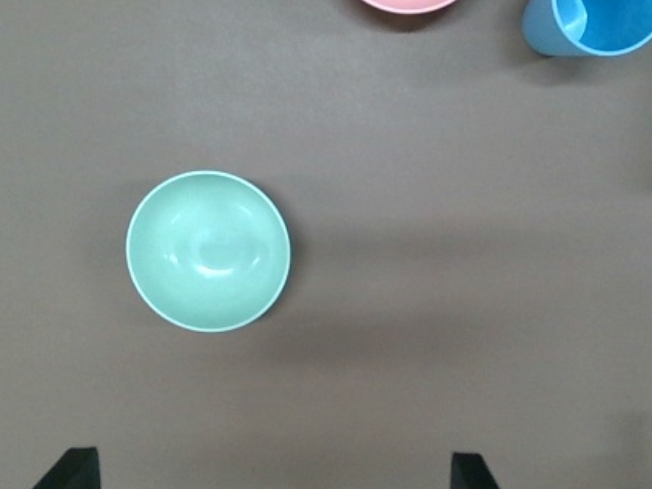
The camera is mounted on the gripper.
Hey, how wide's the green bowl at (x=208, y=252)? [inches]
5.3 inches
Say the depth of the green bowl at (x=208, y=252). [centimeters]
53.5 centimeters
